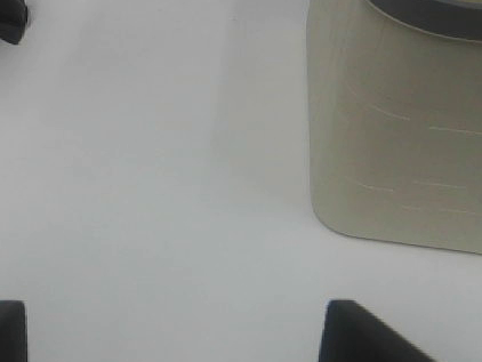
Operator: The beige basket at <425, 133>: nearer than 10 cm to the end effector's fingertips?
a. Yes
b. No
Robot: b
